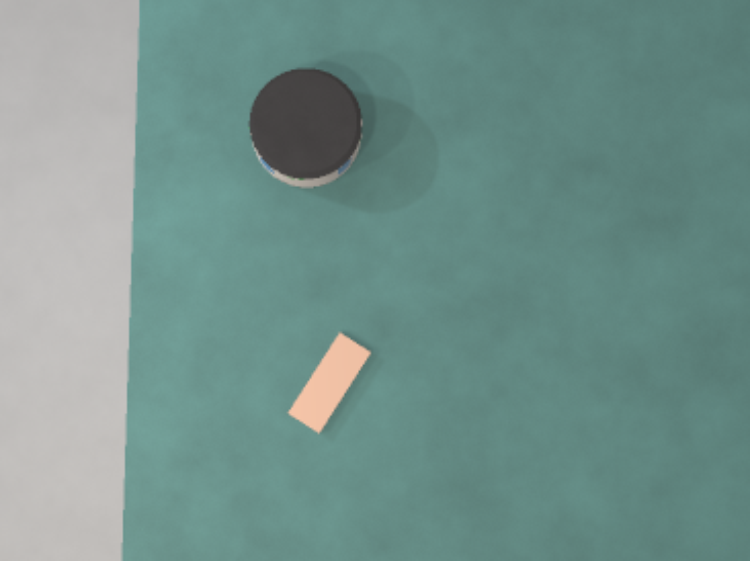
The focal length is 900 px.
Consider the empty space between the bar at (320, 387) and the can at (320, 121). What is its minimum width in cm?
12 centimetres
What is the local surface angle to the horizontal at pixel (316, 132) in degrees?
0°
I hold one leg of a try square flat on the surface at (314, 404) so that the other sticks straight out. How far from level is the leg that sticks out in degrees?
90°
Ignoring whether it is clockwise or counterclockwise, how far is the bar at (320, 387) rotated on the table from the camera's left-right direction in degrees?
58°
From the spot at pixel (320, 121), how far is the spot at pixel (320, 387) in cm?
20 centimetres
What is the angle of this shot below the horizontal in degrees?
82°
